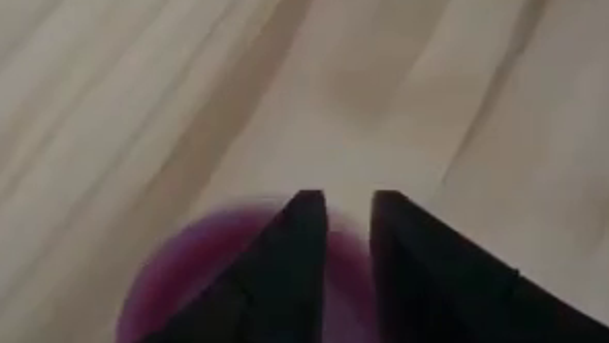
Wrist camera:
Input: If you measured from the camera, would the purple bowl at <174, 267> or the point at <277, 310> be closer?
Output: The point at <277, 310>.
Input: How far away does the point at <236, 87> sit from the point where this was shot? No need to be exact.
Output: About 0.40m.
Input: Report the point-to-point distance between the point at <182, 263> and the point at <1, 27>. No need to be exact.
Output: About 0.22m.
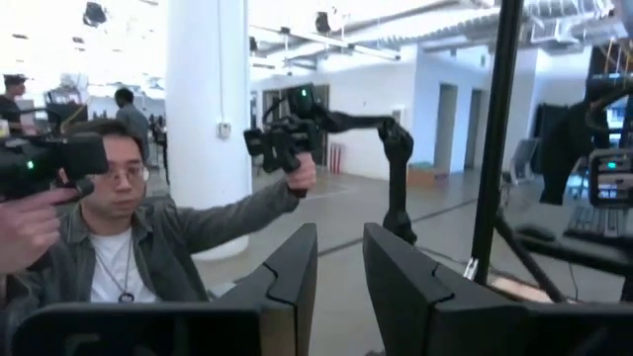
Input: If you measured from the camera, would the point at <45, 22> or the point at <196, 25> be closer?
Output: The point at <196, 25>.
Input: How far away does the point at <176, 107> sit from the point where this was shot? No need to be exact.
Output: About 2.53m.
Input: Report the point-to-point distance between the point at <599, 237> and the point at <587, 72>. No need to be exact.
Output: About 4.87m.
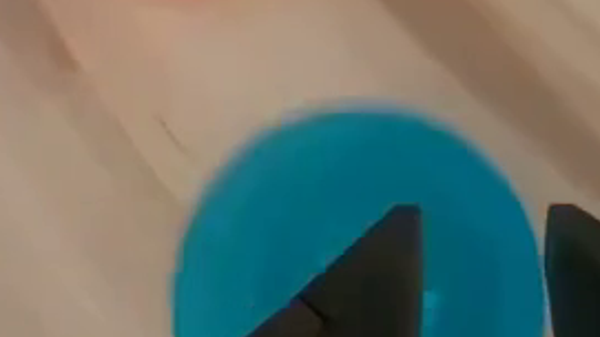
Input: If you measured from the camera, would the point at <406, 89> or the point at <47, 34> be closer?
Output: The point at <406, 89>.
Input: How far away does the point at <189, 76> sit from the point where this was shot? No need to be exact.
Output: About 0.29m.
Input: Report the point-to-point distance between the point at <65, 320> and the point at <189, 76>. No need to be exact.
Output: About 0.10m.
